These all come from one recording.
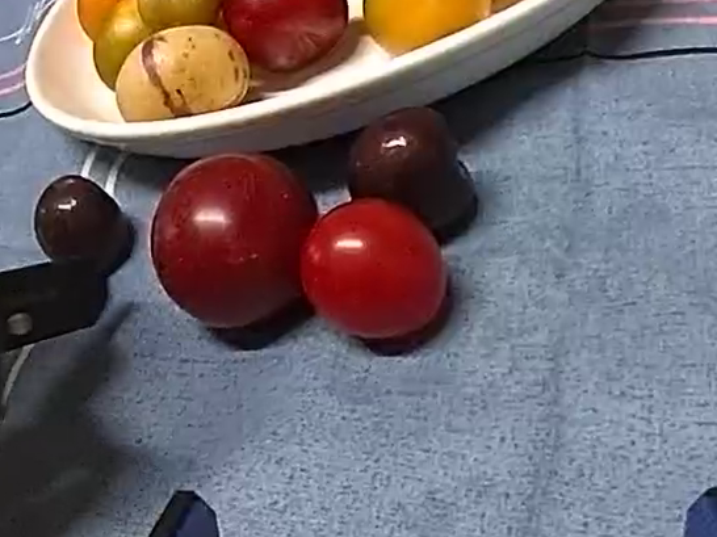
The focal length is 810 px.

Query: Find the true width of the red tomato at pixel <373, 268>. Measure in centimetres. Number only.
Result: 3.2
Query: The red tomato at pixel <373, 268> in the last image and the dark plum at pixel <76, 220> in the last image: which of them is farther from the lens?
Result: dark plum
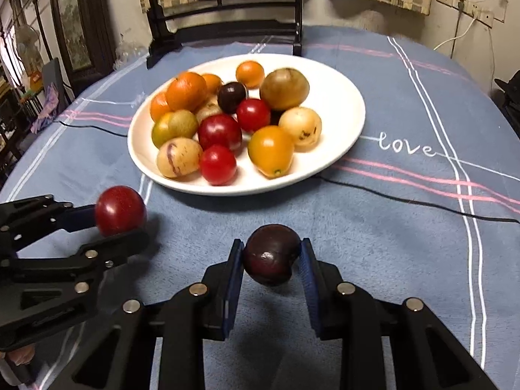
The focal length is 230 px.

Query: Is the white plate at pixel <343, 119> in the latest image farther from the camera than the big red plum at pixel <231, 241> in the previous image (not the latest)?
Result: Yes.
